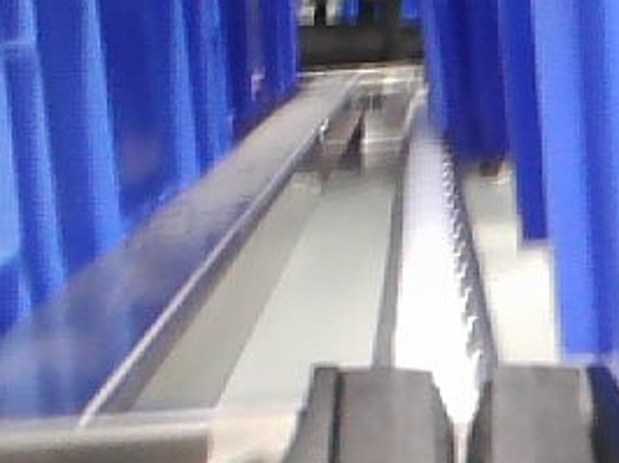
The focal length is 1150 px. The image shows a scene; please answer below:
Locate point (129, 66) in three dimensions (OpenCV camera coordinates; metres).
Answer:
(-0.072, -0.066, 0.470)

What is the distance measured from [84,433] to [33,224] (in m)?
0.136

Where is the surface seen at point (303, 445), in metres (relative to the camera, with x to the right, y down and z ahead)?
(0.000, 0.018, 0.101)

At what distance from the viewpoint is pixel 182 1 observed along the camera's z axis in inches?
22.52

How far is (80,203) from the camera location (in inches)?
15.79

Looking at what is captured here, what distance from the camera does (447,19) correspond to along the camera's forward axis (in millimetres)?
673

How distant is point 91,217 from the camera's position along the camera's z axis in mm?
417

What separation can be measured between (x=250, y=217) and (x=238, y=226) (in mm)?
23

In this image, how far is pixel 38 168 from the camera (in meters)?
0.352

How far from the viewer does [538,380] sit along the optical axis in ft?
0.367

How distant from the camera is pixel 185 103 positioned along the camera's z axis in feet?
1.837

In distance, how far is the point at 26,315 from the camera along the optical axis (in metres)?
0.344

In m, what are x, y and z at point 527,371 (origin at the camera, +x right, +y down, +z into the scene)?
(0.021, 0.014, 0.114)

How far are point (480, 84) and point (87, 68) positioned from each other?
0.928 ft

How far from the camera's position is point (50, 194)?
0.357 metres

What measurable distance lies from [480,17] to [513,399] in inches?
20.28
